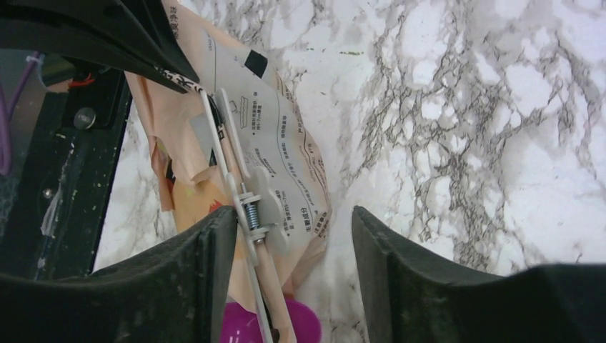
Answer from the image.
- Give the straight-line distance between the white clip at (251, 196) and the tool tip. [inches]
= 1.4
